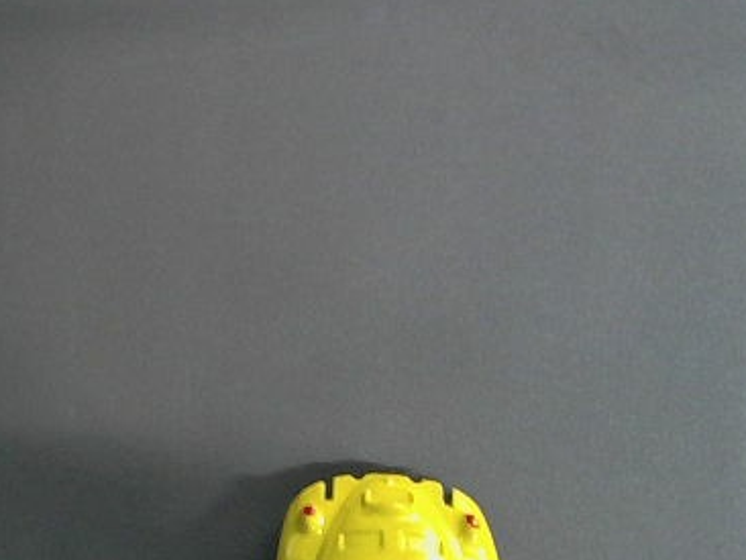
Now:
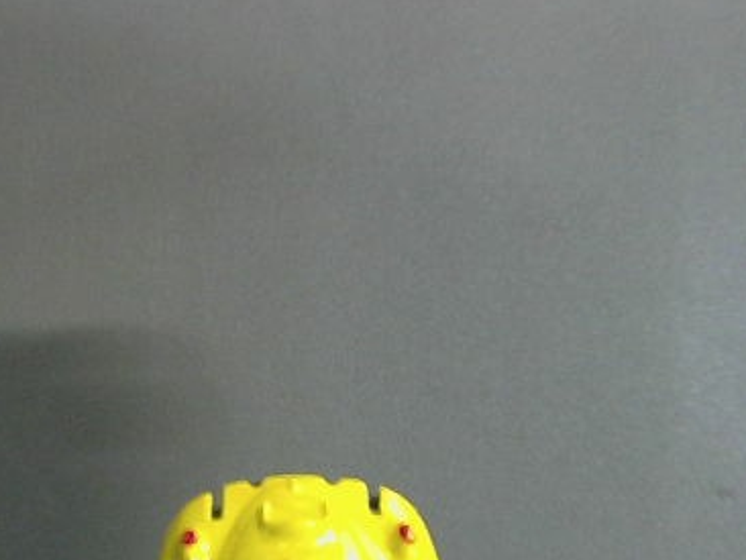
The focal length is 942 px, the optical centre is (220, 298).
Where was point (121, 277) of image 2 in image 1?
[160, 181]
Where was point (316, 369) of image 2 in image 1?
[362, 285]
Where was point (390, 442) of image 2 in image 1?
[439, 368]
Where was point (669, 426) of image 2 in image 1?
out of view
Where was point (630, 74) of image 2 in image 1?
out of view
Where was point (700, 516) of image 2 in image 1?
out of view
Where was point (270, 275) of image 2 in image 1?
[316, 183]
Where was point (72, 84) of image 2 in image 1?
out of view
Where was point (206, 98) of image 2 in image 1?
out of view
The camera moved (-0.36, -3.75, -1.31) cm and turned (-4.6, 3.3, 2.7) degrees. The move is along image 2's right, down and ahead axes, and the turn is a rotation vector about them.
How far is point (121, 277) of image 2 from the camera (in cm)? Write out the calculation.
Same point in image 1: (160, 181)
Lens distortion: small
With the camera's turn undone = (160, 181) rotated by (4.6, -3.3, -2.7) degrees = (97, 107)
Disparity in y = 107 − 277 = -170 px
Pixels from centre = 107 − 298 = -191 px
Depth = (focal length × move down − pixels from centre × move ahead) / disparity = (942 × (-3.75) − (-191) × (-1.31)) / (-170) = (-3532.5 − 250.21) / (-170) = -3782.71 / (-170) = 22.3 cm
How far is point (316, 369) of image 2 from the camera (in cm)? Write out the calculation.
Same point in image 1: (362, 285)
Lens distortion: small
With the camera's turn undone = (362, 285) rotated by (4.6, -3.3, -2.7) degrees = (305, 204)
Disparity in y = 204 − 369 = -165 px
Pixels from centre = 204 − 298 = -94 px
Depth = (focal length × move down − pixels from centre × move ahead) / disparity = (942 × (-3.75) − (-94) × (-1.31)) / (-165) = (-3532.5 − 123.14) / (-165) = -3655.64 / (-165) = 22.2 cm
